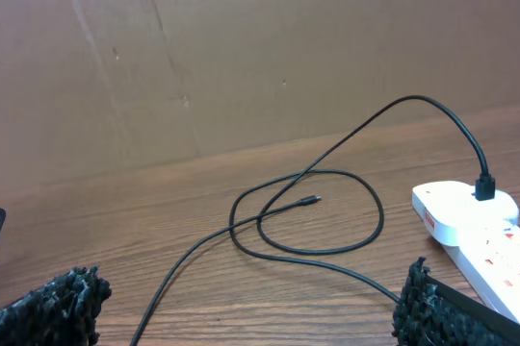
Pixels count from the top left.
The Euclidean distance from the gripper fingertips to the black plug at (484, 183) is 10 inches.
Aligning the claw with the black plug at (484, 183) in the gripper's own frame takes 8 inches right and 2 inches down.
